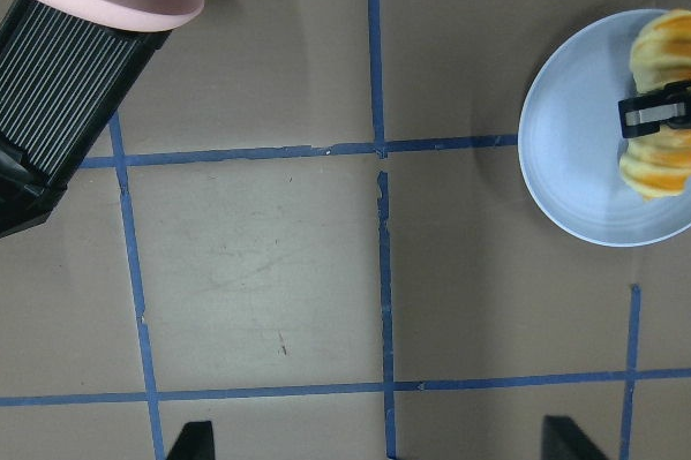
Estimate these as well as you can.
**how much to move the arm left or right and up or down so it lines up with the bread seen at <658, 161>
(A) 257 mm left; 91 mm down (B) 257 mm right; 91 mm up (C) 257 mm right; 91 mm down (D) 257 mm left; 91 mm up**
B

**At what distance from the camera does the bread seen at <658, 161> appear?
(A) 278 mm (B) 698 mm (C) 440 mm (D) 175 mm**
C

